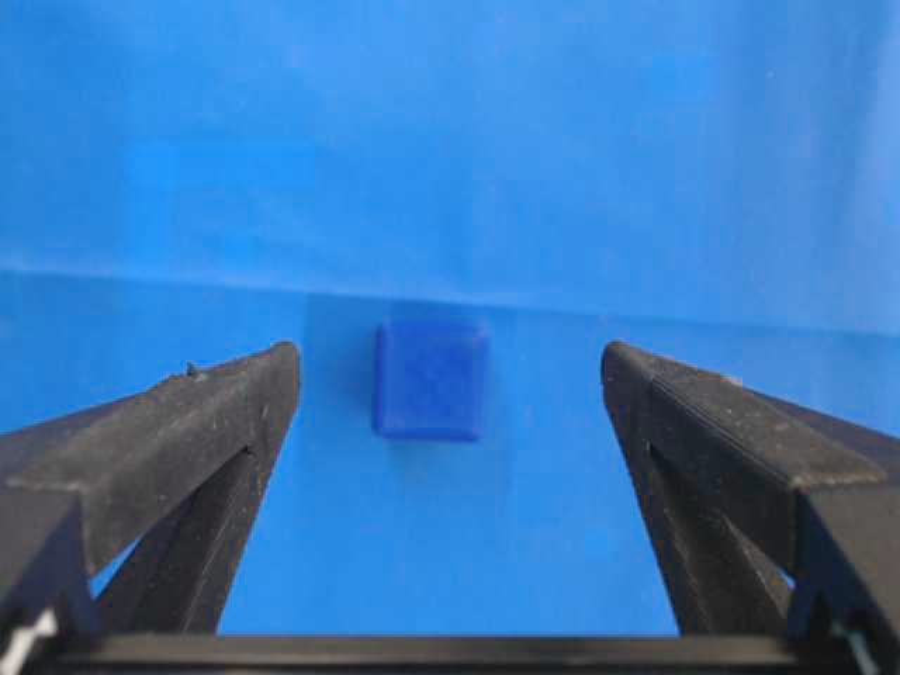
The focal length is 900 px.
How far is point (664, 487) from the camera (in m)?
0.138
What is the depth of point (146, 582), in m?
0.127
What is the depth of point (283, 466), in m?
0.340
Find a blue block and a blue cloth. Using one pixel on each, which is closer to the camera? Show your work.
Blue block: pixel (432, 381), depth ≈ 30.3 cm
Blue cloth: pixel (450, 141), depth ≈ 33.8 cm
Depths: 30.3 < 33.8
Closer to the camera: blue block
